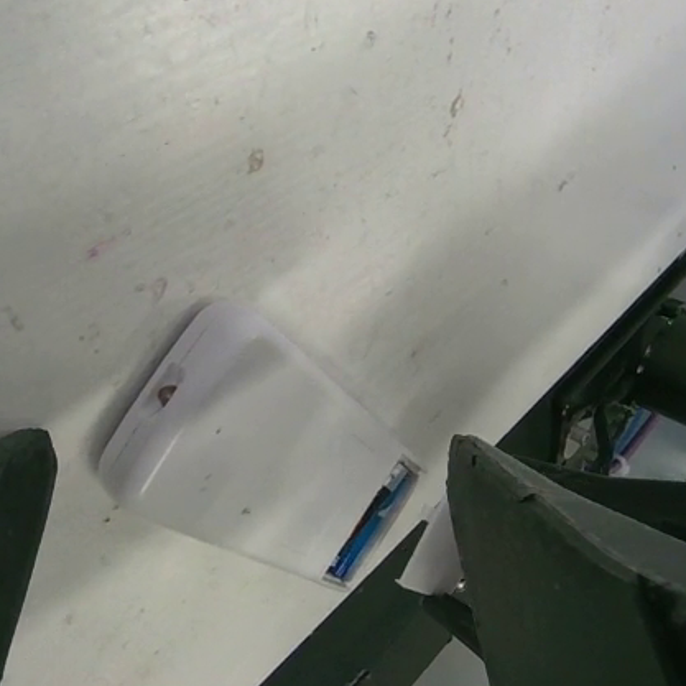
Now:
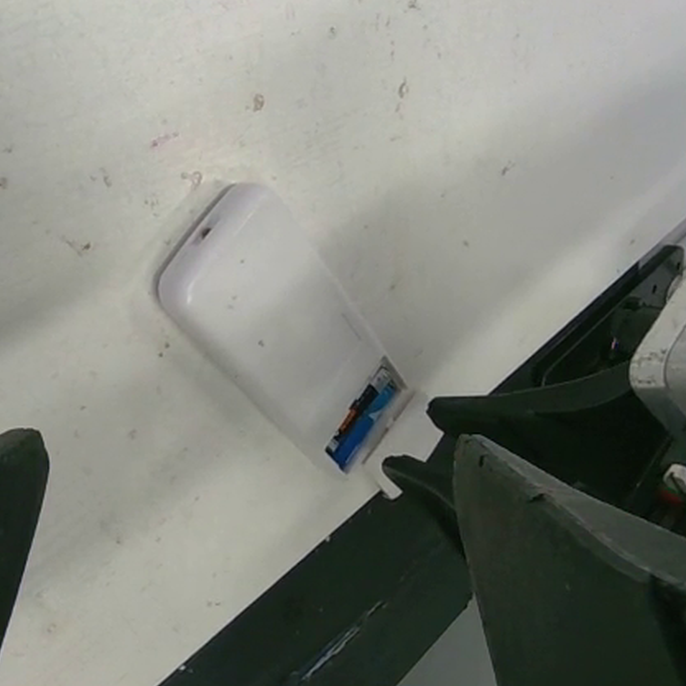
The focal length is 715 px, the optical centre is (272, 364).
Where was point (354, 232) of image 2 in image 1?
[374, 303]
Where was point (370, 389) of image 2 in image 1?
[383, 491]
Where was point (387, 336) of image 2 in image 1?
[401, 415]
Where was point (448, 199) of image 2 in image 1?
[492, 235]
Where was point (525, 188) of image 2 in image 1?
[581, 200]
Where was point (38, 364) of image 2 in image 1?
out of view
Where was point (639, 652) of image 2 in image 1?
on the gripper
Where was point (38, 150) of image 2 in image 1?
out of view
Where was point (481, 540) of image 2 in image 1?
on the gripper
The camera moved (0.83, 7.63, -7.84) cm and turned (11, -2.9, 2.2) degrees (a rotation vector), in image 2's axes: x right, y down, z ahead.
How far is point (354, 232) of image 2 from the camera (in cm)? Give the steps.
In image 1: (374, 303)
Lens distortion: small
Without the rotation = (374, 303) rotated by (-11, 2.9, -2.2) degrees = (412, 436)
Parallax in y = 436 - 232 = 204 px
Pixels from centre = 436 - 364 = 72 px
Depth = (focal length * move down - pixels from centre * move ahead) / parallax = (715 * 7.63 - 72 * (-7.84)) / 204 = (5455.45 - (-564.48)) / 204 = 6019.93 / 204 = 29.5 cm
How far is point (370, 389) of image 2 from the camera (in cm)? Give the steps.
In image 1: (383, 491)
Lens distortion: small
Without the rotation = (383, 491) rotated by (-11, 2.9, -2.2) degrees = (436, 636)
Parallax in y = 636 - 389 = 247 px
Pixels from centre = 636 - 364 = 272 px
Depth = (focal length * move down - pixels from centre * move ahead) / parallax = (715 * 7.63 - 272 * (-7.84)) / 247 = (5455.45 - (-2132.48)) / 247 = 7587.93 / 247 = 30.7 cm
